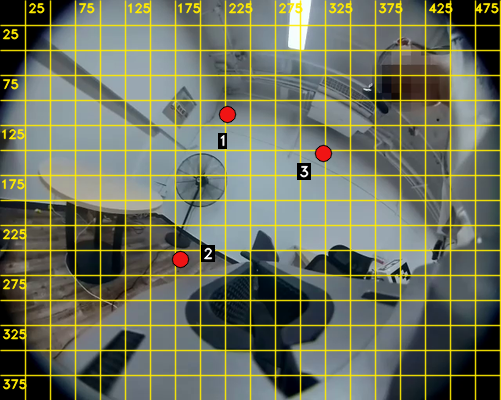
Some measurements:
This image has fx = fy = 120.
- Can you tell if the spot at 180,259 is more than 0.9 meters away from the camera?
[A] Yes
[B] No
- [A] Yes
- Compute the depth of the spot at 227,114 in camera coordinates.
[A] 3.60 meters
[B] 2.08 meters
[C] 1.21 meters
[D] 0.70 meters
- [B] 2.08 meters
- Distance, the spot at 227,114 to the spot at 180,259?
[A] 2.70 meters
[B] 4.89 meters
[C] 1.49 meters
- [A] 2.70 meters
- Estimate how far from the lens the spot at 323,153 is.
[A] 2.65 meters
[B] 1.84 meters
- [B] 1.84 meters
